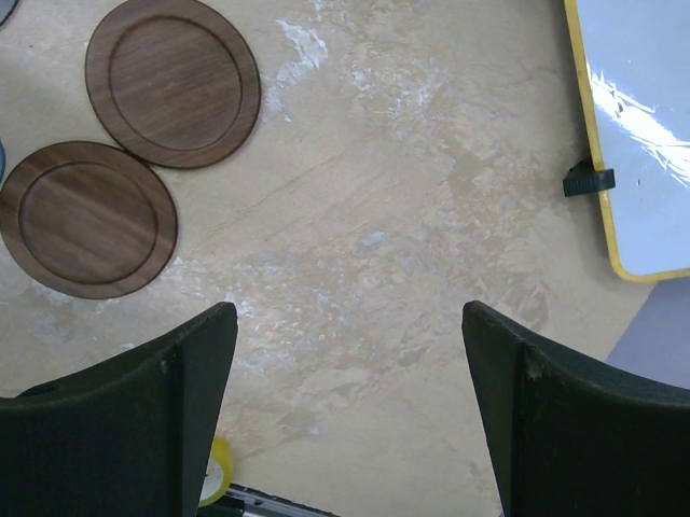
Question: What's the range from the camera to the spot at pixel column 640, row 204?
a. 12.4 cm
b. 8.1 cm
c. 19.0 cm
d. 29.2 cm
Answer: d

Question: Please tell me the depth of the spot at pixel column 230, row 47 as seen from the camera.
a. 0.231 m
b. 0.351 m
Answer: a

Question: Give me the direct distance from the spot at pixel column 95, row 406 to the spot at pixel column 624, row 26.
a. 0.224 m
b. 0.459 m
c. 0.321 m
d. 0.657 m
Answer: c

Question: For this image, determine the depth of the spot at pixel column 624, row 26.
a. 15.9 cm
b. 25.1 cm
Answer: b

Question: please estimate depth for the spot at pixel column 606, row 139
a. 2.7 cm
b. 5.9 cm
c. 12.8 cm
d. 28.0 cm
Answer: d

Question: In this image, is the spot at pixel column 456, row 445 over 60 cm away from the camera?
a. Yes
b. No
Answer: b

